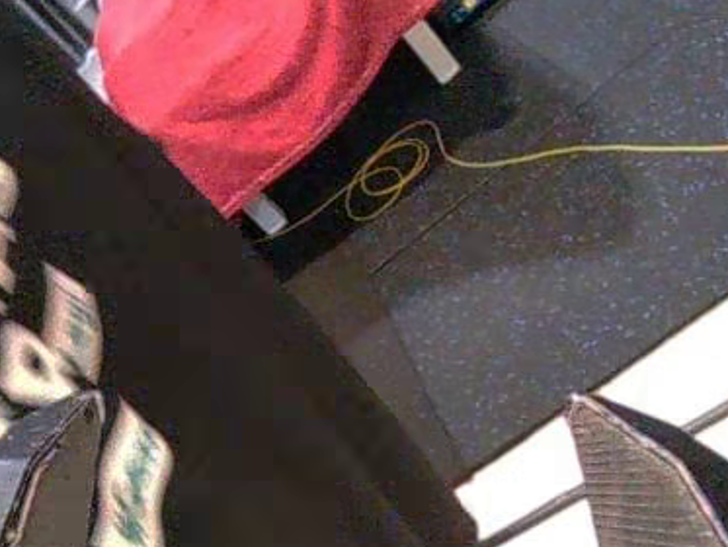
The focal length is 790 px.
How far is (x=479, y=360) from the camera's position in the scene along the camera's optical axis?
3.649ft

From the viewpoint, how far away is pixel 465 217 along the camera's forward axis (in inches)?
51.25

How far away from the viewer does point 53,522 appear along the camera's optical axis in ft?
0.276

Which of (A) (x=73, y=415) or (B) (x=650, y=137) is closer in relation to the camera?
(A) (x=73, y=415)

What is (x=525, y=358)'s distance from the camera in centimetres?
106.5

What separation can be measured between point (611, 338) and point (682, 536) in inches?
37.70

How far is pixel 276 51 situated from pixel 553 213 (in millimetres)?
479

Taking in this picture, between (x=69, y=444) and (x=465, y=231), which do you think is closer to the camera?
(x=69, y=444)

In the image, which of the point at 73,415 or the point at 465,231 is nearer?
the point at 73,415

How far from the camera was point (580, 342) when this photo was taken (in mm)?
1029

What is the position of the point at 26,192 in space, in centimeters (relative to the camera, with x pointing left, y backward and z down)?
(15.4, -34.7, -3.7)

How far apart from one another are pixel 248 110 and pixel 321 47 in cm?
15.1

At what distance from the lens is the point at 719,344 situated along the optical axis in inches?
36.56

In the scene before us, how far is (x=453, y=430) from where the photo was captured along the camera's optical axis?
41.93 inches

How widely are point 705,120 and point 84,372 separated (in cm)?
99.6

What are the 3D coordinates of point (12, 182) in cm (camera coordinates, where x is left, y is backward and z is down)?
(15.8, -34.2, -4.1)

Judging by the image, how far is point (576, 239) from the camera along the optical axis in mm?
1134

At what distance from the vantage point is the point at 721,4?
122.4 centimetres

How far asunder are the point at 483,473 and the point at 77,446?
951 mm

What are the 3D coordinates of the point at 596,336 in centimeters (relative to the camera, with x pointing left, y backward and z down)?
(-28.7, -102.2, 8.0)

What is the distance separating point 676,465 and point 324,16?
1156 millimetres
